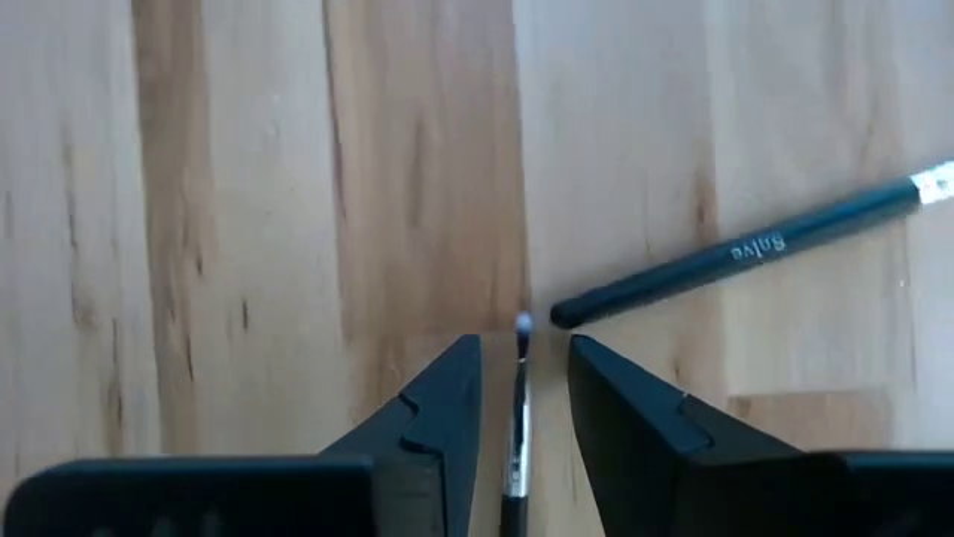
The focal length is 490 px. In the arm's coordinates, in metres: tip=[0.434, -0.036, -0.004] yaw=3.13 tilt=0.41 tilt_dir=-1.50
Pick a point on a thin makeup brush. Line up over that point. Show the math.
Thin makeup brush: pixel (519, 418)
Spot straight below the gripper: (534, 352)
Error right in the picture ≈ -0.004 m
Error up in the picture ≈ -0.014 m
Picture right, in the arm's axes = (cos(yaw), sin(yaw)) = (cos(3.13), sin(3.13)) = (-1.000, 0.012)
Picture up, in the arm's axes = (-sin(yaw), cos(yaw)) = (-0.012, -1.000)
Move = error right × picture right + error up × picture up = -0.004 × (-1.000, 0.012) + (-0.014) × (-0.012, -1.000) = (0.004, 0.014) m
Target = tip + move = (0.434, -0.036) + (0.004, 0.014) = (0.438, -0.022) m
Length of the move = √(0.004² + 0.014²) = 0.015 m
Lined up before the move (within 0.02 m)? 0.015 < 0.02, so yes
